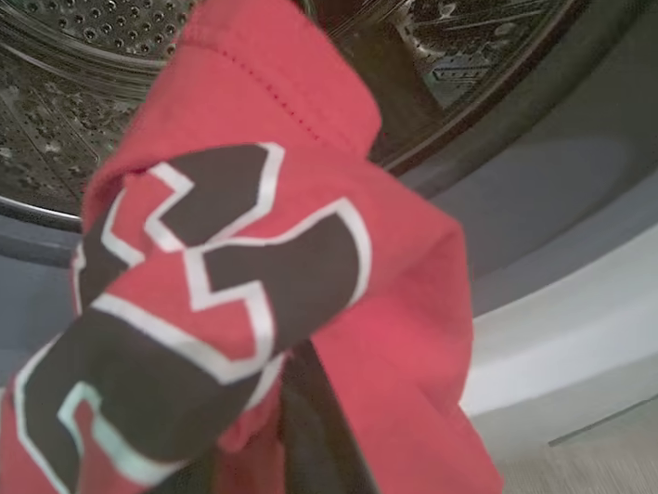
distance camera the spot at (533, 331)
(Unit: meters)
0.229 meters.
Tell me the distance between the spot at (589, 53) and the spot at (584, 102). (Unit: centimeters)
1.6 centimeters.
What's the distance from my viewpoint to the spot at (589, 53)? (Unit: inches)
6.4 inches.
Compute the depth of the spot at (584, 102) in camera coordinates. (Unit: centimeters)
16.2 centimeters.
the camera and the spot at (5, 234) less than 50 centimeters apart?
Yes.
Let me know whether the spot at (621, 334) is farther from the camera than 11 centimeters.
Yes.
